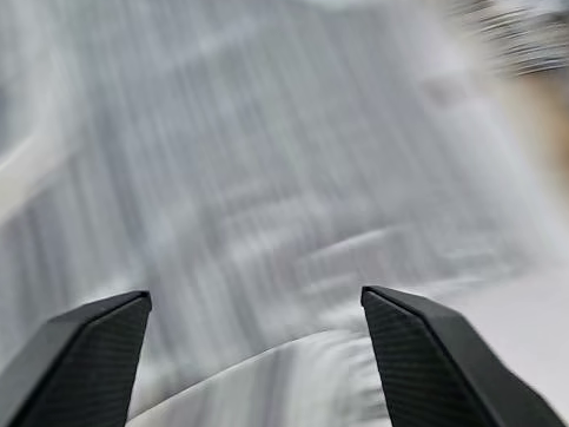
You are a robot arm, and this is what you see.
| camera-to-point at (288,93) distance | 0.277 metres. |
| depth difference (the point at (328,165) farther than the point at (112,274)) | 0.101 metres. |
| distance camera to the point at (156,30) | 0.253 metres. |
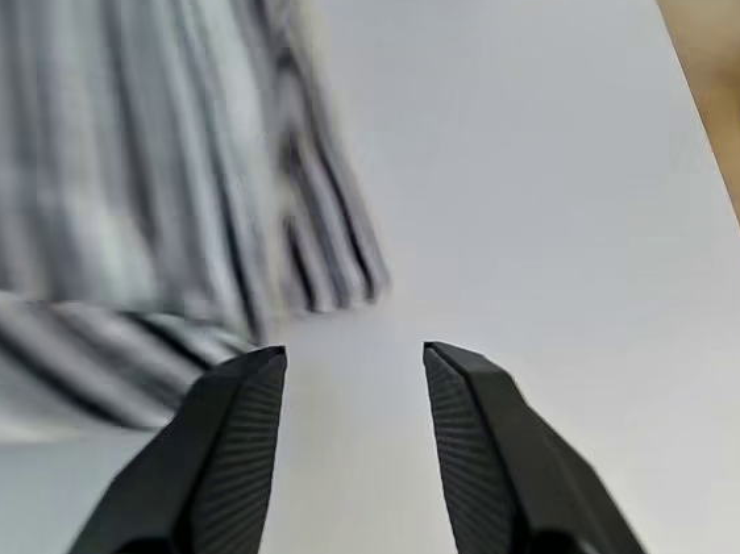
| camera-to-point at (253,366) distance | 0.081 metres. |
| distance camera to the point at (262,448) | 0.078 metres. |
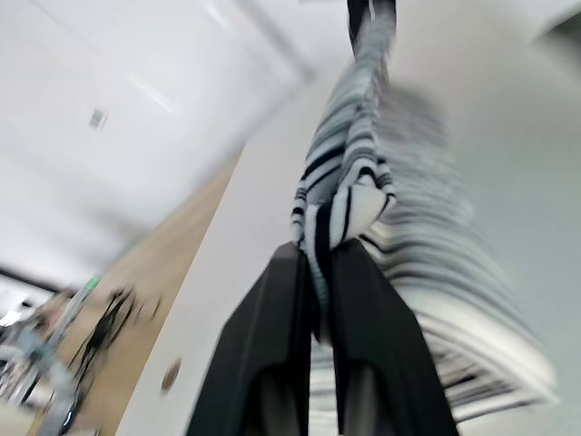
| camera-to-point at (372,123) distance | 0.106 metres. |
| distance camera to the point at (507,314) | 0.158 metres. |
